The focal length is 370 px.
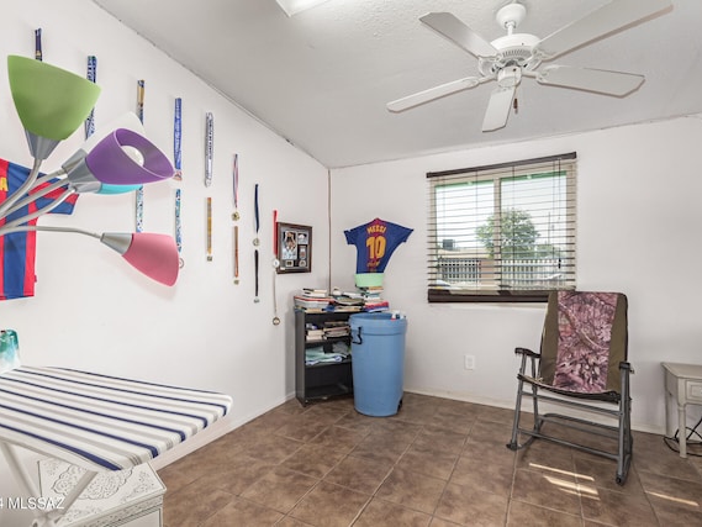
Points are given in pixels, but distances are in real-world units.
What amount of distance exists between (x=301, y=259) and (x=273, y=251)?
1.27 ft

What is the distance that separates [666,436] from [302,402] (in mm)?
2602

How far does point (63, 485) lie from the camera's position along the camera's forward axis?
1.30 m

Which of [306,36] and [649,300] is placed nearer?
[306,36]

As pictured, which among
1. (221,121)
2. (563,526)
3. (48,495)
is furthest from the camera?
(221,121)

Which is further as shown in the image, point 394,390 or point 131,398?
point 394,390

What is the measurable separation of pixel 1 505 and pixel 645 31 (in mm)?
3458

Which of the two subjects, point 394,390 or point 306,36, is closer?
point 306,36

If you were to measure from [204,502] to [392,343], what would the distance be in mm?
1578

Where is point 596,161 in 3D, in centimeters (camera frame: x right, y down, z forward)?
(184, -77, 279)

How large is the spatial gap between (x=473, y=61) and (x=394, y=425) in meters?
2.42

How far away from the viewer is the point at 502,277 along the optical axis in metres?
3.11

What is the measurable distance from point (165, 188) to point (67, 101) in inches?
67.2

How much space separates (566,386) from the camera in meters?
2.33

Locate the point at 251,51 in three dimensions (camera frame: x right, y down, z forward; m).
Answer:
(-0.56, -1.19, 2.10)

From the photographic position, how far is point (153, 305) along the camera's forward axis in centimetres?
213

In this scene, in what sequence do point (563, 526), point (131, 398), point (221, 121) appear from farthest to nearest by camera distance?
1. point (221, 121)
2. point (563, 526)
3. point (131, 398)

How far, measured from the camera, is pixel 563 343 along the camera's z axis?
2.56 meters

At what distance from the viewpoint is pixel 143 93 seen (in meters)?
2.08

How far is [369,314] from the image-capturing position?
3.20 m

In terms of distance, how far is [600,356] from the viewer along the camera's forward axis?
243cm

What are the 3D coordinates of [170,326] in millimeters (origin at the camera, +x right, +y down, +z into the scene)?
(-1071, 374, 2234)

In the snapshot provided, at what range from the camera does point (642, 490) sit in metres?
1.94
